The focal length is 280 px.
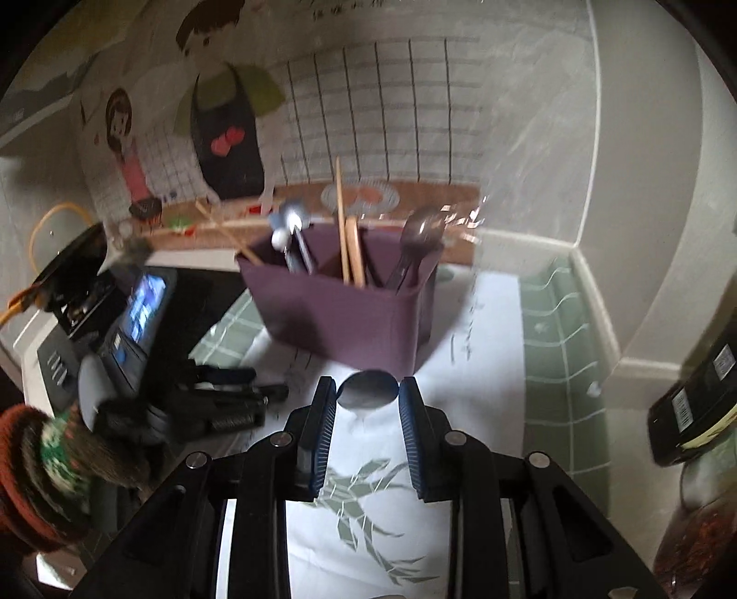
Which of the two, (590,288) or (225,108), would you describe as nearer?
(590,288)

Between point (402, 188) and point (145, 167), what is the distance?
614 mm

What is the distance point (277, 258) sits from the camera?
11.90 inches

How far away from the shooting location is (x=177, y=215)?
0.527 metres

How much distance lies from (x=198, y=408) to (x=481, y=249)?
0.363 metres

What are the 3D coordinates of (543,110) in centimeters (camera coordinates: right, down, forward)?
(20.1, -23.0, 21.4)

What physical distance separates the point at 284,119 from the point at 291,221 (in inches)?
7.07

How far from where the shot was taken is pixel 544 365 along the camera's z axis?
247 millimetres

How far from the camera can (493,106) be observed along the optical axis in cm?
23.7

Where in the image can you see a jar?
[702, 530]

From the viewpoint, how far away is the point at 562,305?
0.897ft

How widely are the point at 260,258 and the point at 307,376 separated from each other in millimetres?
133

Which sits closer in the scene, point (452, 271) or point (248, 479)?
point (248, 479)

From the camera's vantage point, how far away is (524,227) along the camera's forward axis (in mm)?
324

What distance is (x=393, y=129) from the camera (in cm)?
29.8

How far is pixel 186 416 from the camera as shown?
5.20 inches

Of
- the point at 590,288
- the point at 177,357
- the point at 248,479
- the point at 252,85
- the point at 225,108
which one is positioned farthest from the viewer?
the point at 225,108

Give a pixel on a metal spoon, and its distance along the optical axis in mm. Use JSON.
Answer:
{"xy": [367, 391], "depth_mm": 135}

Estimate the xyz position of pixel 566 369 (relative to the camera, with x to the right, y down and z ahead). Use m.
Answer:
(0.202, 0.057, 0.232)
